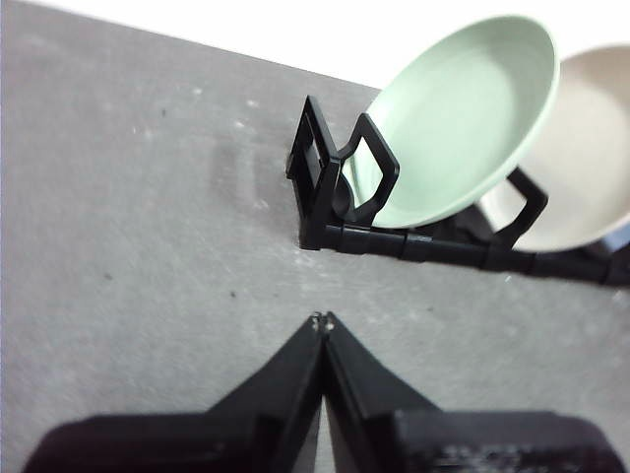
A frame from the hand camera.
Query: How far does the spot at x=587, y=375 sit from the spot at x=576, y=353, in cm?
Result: Approximately 2.1 cm.
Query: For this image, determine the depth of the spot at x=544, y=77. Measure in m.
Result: Approximately 0.320 m.
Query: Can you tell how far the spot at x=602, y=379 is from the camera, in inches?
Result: Approximately 12.6 in.
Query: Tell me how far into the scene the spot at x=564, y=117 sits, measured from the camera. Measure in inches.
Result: Approximately 16.9 in.
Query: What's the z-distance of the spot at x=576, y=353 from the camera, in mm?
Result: Approximately 335 mm.
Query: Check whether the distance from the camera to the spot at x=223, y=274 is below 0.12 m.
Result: No.
